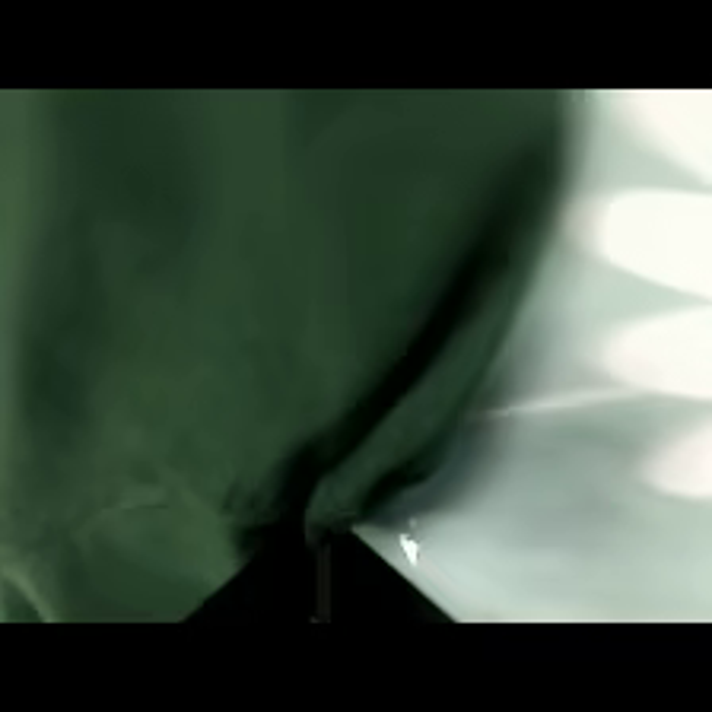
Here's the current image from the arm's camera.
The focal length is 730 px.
Prompt: Checking: how far is the point at (611, 421) from my camera right now?
(a) 0.135 metres
(b) 0.078 metres
(c) 0.045 metres
(d) 0.026 metres
Response: a

Prompt: What is the distance between the point at (615, 157) and the point at (576, 354), measured point to point?
(a) 0.036 metres
(b) 0.056 metres
Response: a

Prompt: From where the camera stands, is the point at (615, 157) or the point at (561, 395) closer?
(a) the point at (561, 395)
(b) the point at (615, 157)
Response: b

Prompt: How much distance separates the camera from the point at (627, 500)?
(a) 0.142 metres
(b) 0.094 metres
(c) 0.215 metres
(d) 0.325 metres
Response: a

Prompt: The point at (576, 322) — depth?
(a) 0.132 metres
(b) 0.267 metres
Response: a

Prompt: Along the viewing direction, how far away is the point at (589, 328)?
(a) 0.031 metres
(b) 0.131 metres
(c) 0.064 metres
(d) 0.268 metres
Response: b

Prompt: Range to the point at (576, 354)?
(a) 0.498 metres
(b) 0.960 metres
(c) 0.258 metres
(d) 0.134 metres
Response: d

